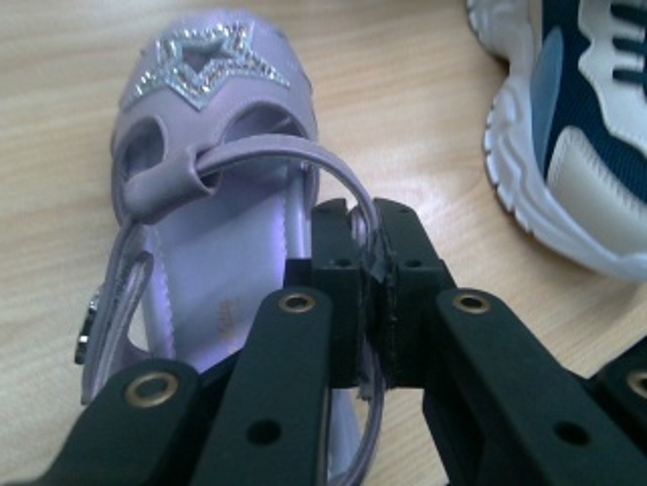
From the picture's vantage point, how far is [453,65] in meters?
0.243

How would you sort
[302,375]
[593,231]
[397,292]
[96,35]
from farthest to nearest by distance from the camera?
[96,35] → [593,231] → [397,292] → [302,375]

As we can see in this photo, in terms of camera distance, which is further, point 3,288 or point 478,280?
point 478,280

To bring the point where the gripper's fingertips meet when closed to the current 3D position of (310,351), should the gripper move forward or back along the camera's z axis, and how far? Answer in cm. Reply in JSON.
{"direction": "back", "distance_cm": 4.3}

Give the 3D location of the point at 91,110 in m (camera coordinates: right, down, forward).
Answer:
(-0.091, -0.052, 0.174)

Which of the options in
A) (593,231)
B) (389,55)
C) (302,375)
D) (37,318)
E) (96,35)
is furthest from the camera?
(389,55)

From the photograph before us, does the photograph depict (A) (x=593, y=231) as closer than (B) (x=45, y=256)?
No

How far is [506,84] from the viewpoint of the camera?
22.6cm

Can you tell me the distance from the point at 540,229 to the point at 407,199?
2.27 inches

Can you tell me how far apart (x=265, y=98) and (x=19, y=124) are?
0.380ft

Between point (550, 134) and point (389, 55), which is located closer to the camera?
point (550, 134)

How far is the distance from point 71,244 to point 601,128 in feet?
0.665

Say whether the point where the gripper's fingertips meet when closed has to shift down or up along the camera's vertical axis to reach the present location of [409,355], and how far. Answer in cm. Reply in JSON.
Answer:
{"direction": "down", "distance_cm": 2.6}

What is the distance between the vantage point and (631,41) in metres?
0.172

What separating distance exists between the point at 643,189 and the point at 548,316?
0.061m

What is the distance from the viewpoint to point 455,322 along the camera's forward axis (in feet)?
0.234

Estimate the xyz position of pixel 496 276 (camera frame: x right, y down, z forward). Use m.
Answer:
(0.074, 0.014, 0.186)

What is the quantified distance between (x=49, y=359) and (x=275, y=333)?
100mm

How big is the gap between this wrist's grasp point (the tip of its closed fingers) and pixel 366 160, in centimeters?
9.5

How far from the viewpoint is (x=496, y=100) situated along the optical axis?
23.0 centimetres

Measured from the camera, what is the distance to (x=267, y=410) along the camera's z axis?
55 millimetres

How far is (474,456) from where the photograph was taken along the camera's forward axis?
0.067 metres

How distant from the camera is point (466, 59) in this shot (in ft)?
0.813

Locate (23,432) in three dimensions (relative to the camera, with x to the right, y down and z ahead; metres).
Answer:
(-0.084, 0.053, 0.123)

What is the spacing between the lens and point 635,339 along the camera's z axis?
0.190m

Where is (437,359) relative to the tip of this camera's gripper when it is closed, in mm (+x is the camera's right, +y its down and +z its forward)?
(14, 26, -29)

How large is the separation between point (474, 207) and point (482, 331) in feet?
0.464
